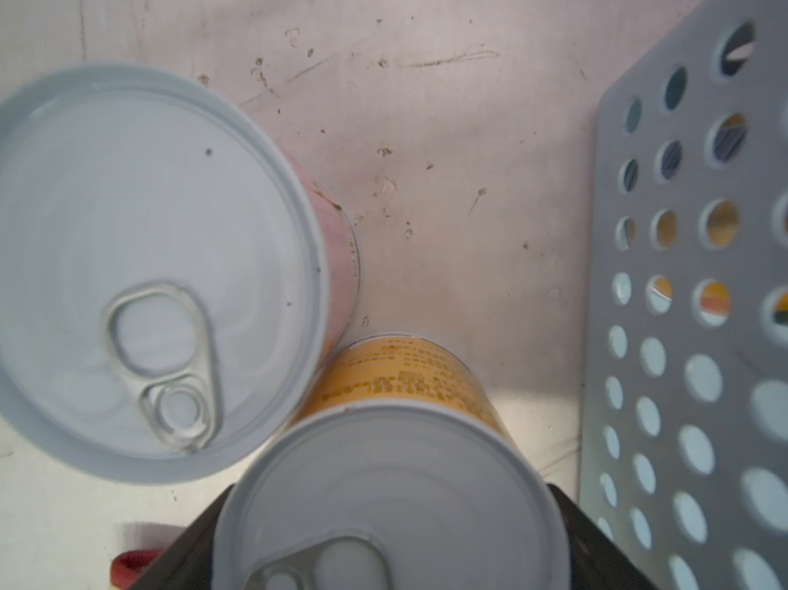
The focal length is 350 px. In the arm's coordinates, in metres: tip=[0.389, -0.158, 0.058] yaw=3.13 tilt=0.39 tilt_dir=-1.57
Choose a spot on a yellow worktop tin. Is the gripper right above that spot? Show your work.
Yellow worktop tin: at (391, 511)
Spot straight below the gripper: (396, 504)
Gap right in the picture ≈ 0.000 m
Gap up in the picture ≈ 0.012 m
Picture right, in the arm's axes = (cos(yaw), sin(yaw)) = (cos(3.13), sin(3.13)) = (-1.000, 0.012)
Picture up, in the arm's axes = (-sin(yaw), cos(yaw)) = (-0.012, -1.000)
Move = gap right * picture right + gap up * picture up = 0.000 * (-1.000, 0.012) + 0.012 * (-0.012, -1.000) = (0.000, -0.012) m
Target = tip + move = (0.389, -0.158) + (0.000, -0.012) = (0.389, -0.170) m
Distance to move = sqrt(0.000^2 + (-0.012)^2) = 0.012 m
Lined up (within 0.02 m)? 0.012 < 0.02, so yes
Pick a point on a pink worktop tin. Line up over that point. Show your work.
Pink worktop tin: at (133, 269)
Spot straight below the gripper: (396, 504)
Gap right in the picture ≈ -0.050 m
Gap up in the picture ≈ 0.059 m
Picture right, in the arm's axes = (cos(yaw), sin(yaw)) = (cos(3.13), sin(3.13)) = (-1.000, 0.012)
Picture up, in the arm's axes = (-sin(yaw), cos(yaw)) = (-0.012, -1.000)
Move = gap right * picture right + gap up * picture up = -0.050 * (-1.000, 0.012) + 0.059 * (-0.012, -1.000) = (0.049, -0.060) m
Target = tip + move = (0.389, -0.158) + (0.049, -0.060) = (0.438, -0.218) m
Distance to move = sqrt(0.049^2 + (-0.060)^2) = 0.077 m
Already lined up (within 0.02 m)? 0.077 >= 0.02, so no
